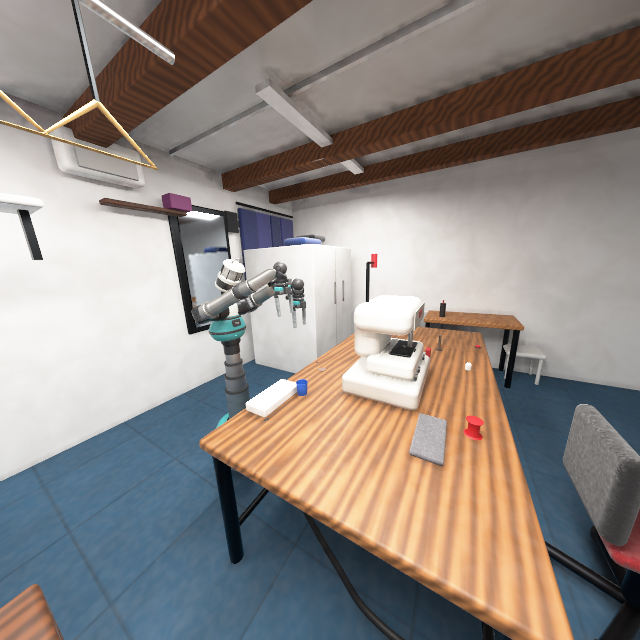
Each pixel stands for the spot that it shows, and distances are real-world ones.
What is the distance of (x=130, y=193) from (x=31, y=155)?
600mm

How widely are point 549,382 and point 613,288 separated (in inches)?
47.41

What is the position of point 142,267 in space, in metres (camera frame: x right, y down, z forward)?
(-1.813, -0.536, 2.348)

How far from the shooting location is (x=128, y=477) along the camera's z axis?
66.85 inches

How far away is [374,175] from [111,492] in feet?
12.64

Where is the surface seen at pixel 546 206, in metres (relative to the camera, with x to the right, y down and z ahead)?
(2.571, -1.289, 2.609)

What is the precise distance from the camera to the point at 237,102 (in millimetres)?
1748

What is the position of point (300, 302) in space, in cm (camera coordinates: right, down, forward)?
(-10.8, -9.7, 127.6)

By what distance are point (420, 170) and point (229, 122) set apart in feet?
6.61

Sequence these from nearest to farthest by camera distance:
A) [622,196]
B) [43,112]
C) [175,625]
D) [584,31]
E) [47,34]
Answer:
[175,625], [47,34], [584,31], [43,112], [622,196]

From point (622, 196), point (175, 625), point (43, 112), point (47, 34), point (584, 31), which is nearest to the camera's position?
point (175, 625)

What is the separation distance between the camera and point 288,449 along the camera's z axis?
0.95 meters

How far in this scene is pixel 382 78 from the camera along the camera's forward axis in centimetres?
156.9

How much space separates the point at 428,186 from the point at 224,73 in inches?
105.43

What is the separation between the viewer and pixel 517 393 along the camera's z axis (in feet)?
8.46

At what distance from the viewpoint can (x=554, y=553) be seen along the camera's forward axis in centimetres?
112.1

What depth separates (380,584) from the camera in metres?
1.09

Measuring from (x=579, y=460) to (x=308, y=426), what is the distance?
46.05 inches

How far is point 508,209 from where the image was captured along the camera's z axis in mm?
2776

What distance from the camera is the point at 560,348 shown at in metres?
2.81

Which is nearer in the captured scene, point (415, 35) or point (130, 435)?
point (415, 35)

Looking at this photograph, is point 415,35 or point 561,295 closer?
point 415,35

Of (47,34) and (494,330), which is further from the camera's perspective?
(494,330)
